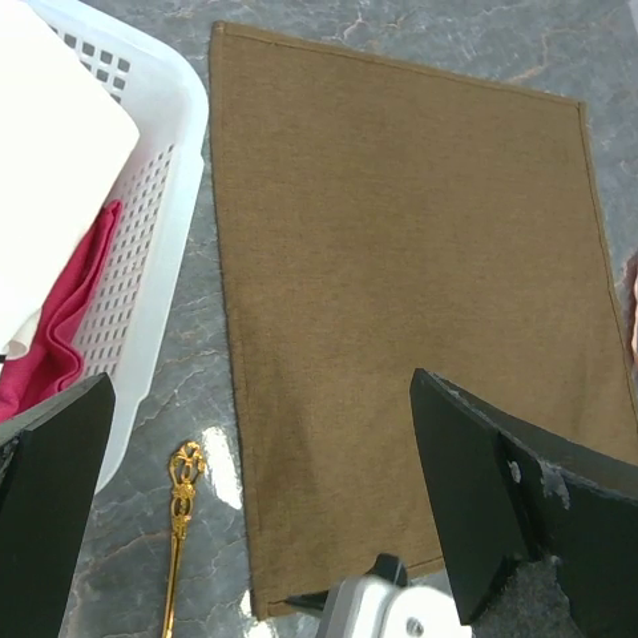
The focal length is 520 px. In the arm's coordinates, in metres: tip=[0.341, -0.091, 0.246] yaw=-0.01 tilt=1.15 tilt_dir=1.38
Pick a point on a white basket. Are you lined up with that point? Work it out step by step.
White basket: at (140, 69)
Where the gripper would land if it went straight down: (137, 421)
Offset right in the image ~ -0.024 m
Offset up in the image ~ 0.202 m
Image right, in the arm's axes = (cos(yaw), sin(yaw)) = (cos(-0.01), sin(-0.01)) = (1.000, -0.010)
Image up, in the arm's axes = (-sin(yaw), cos(yaw)) = (0.010, 1.000)
Move = offset right * image right + offset up * image up = -0.024 * (1.000, -0.010) + 0.202 * (0.010, 1.000) = (-0.022, 0.202) m
Goal = tip + move = (0.341, -0.091) + (-0.022, 0.202) = (0.319, 0.111) m
Distance to move = sqrt((-0.022)**2 + 0.202**2) = 0.203 m
Lined up (within 0.02 m)? 0.203 >= 0.02, so no
